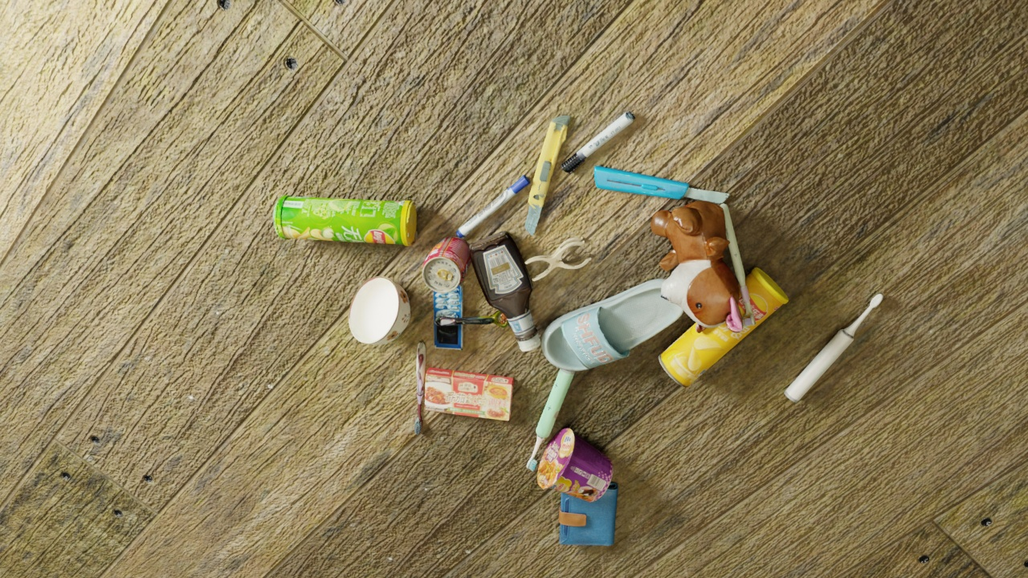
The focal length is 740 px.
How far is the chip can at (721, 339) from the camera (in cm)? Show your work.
Opposite edges: (670, 377), (774, 281)
True size parallel to the image plane: about 22.4 cm
Size in the image = sqrt((774 - 670)^2 + (377 - 281)^2) = 142 px
Distance from the camera = focal length * true size / size in the image = 740 * 22.4 / 142 = 116.7 cm
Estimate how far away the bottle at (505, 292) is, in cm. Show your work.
Opposite edges: (489, 237), (530, 351)
True size parallel to the image plane: about 19.5 cm
Size in the image = sqrt((530 - 489)^2 + (351 - 237)^2) = 121 px
Distance from the camera = focal length * true size / size in the image = 740 * 19.5 / 121 = 119.3 cm
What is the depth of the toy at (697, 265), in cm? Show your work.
Opposite edges: (686, 203), (713, 327)
True size parallel to the image plane: about 18.7 cm
Size in the image = sqrt((713 - 686)^2 + (327 - 203)^2) = 127 px
Distance from the camera = focal length * true size / size in the image = 740 * 18.7 / 127 = 109.0 cm
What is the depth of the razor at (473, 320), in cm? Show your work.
Opposite edges: (437, 319), (508, 320)
True size parallel to the image plane: about 11.7 cm
Size in the image = sqrt((508 - 437)^2 + (320 - 319)^2) = 71 px
Distance from the camera = focal length * true size / size in the image = 740 * 11.7 / 71 = 121.9 cm
